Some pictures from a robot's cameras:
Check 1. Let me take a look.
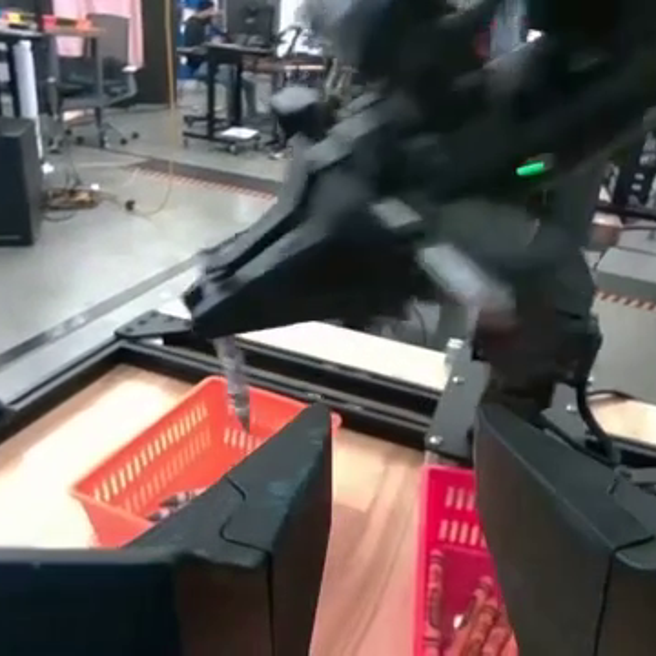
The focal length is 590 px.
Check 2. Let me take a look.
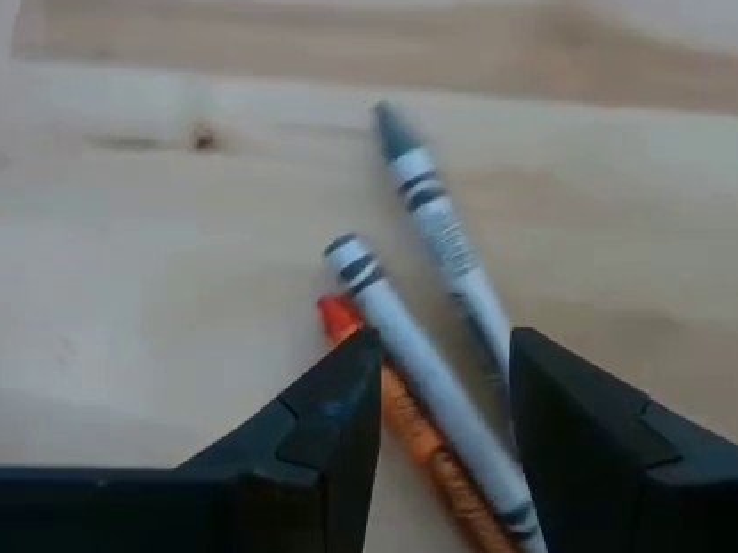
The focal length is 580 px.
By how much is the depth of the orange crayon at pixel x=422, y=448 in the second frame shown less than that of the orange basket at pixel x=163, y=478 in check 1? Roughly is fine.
0.30 metres.
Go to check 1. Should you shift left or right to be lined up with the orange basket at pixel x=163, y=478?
Left.
